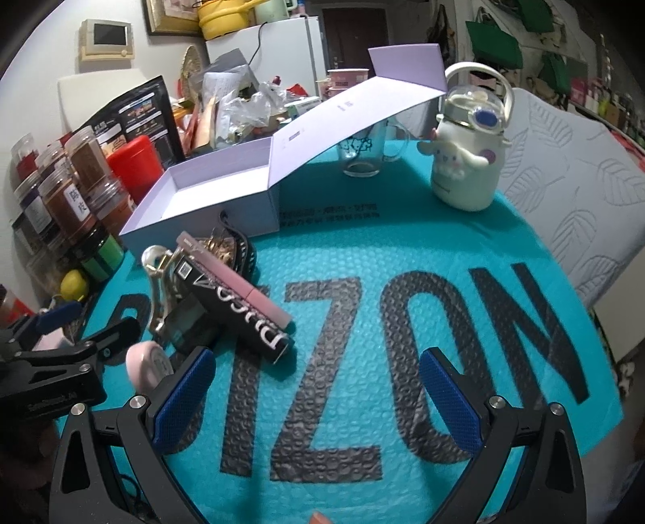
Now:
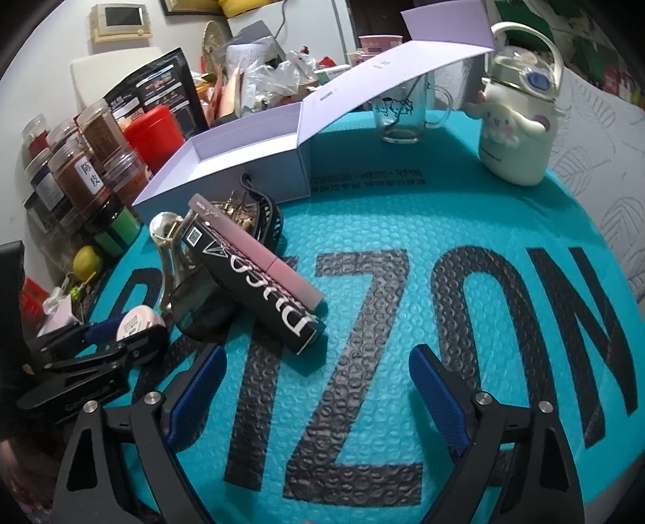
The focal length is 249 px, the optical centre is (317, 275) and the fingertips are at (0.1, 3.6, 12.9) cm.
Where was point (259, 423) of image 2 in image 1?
[246, 421]
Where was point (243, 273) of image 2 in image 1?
[228, 302]
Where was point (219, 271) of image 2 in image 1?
[206, 300]
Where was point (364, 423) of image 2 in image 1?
[330, 416]
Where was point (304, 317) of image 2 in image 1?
[278, 335]
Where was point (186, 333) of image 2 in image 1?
[178, 351]
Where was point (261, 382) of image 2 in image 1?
[245, 388]
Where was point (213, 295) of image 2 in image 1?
[201, 319]
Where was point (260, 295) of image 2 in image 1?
[242, 319]
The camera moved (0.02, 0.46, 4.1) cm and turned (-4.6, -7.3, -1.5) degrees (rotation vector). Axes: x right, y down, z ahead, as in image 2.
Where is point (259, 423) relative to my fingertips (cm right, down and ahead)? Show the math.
In image 1: (246, 421)
Lens distortion: too large to triangulate
Estimated depth: about 12.5 cm
Right of the camera: about -3.4 cm
Down from the camera: about 8.7 cm
Offset = (right, down, depth) - fingertips = (-3.4, 8.7, 12.5) - (0.1, 3.6, 12.9) = (-3.5, 5.1, -0.4) cm
If I closed now, would that point be between the fingertips? no
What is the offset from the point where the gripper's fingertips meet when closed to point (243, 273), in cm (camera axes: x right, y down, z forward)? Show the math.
In image 1: (228, 302)
Lens distortion: too large to triangulate
Estimated depth: about 14.3 cm
Right of the camera: about -4.4 cm
Down from the camera: about -0.1 cm
Offset = (right, down, depth) - fingertips = (-4.4, -0.1, 14.3) - (0.1, 3.6, 12.9) = (-4.5, -3.7, 1.4) cm
If I closed now, would that point be between the fingertips? no
